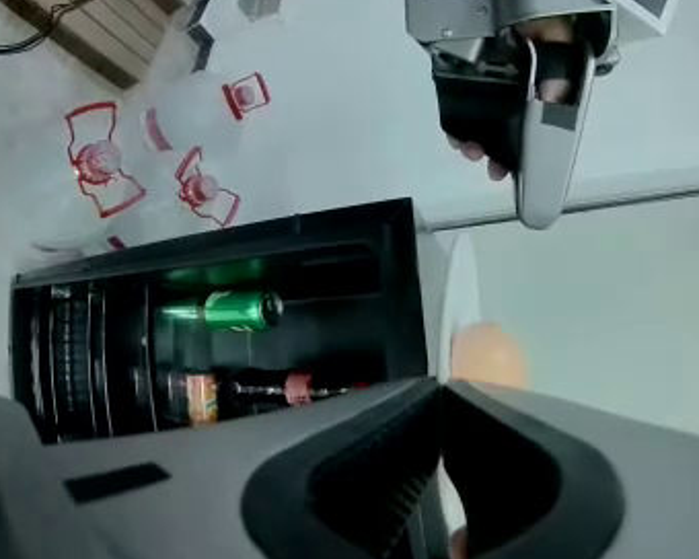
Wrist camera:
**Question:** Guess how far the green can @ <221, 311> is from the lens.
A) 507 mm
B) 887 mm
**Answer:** A

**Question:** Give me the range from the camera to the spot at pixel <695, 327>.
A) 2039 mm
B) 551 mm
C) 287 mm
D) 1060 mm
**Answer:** B

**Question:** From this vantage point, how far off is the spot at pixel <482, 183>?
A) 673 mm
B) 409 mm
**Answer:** A

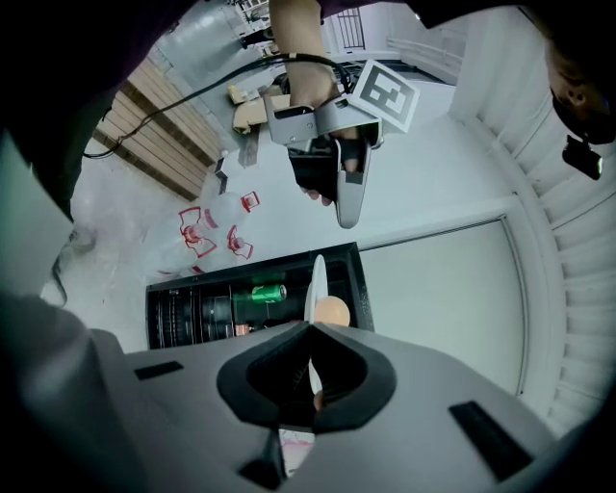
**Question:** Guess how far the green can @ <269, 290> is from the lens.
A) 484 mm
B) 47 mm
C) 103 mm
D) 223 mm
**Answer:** A

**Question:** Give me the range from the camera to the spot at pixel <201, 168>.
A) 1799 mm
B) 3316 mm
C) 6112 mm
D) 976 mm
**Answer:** D

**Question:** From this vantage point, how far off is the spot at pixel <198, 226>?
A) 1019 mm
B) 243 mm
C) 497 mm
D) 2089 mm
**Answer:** C

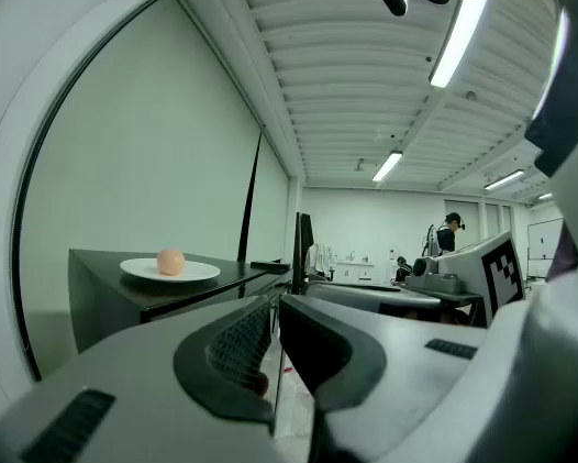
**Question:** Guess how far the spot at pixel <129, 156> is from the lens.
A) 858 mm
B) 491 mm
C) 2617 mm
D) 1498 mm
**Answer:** B

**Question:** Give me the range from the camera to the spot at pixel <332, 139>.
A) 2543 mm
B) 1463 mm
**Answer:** A

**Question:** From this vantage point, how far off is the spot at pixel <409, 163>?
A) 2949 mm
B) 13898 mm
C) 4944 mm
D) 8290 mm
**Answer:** A

